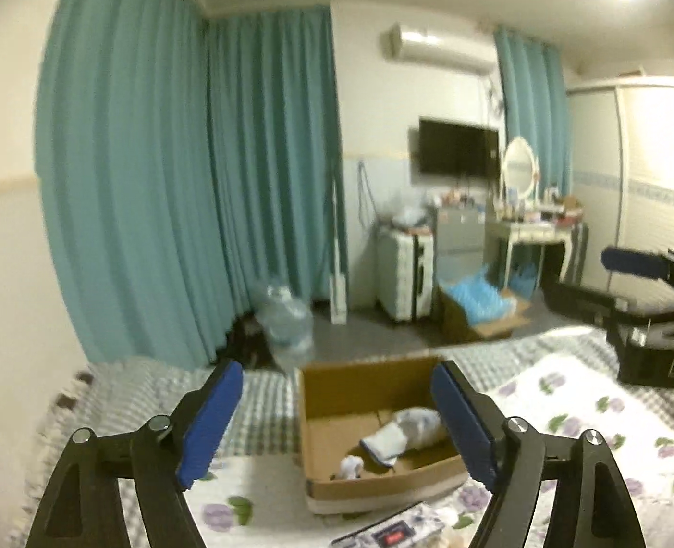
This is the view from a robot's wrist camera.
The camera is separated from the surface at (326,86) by 1.83 m.
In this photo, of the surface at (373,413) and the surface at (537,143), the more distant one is the surface at (537,143).
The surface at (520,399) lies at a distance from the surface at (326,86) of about 2.15 m.
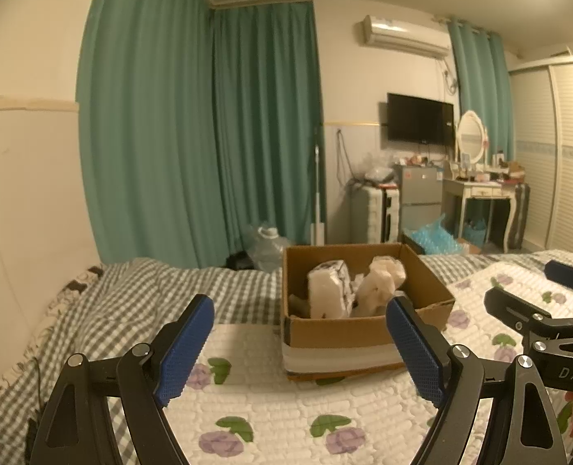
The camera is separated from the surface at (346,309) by 0.31 m.
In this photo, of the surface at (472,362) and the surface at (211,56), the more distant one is the surface at (211,56).
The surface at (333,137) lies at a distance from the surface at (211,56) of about 1.31 m.
